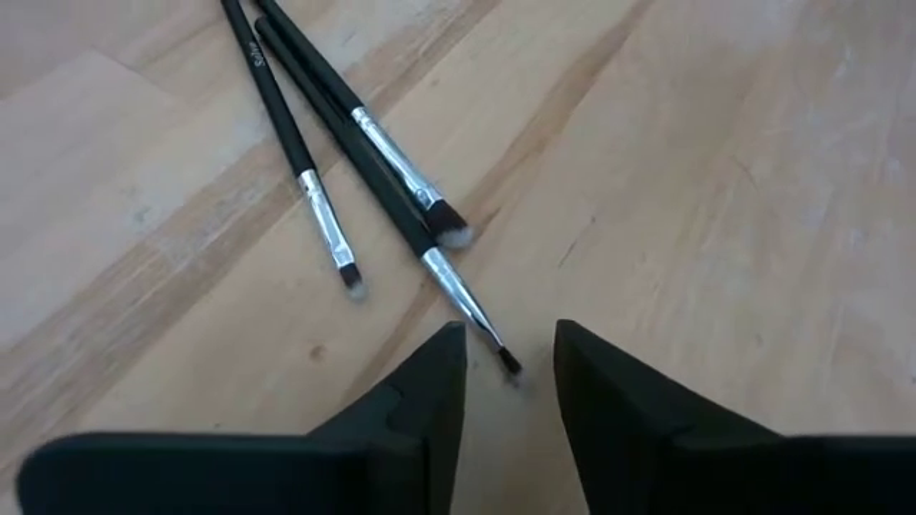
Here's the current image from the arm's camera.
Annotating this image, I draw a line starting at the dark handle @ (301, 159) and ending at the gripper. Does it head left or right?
Right
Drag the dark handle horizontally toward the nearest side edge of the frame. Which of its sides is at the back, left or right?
Right
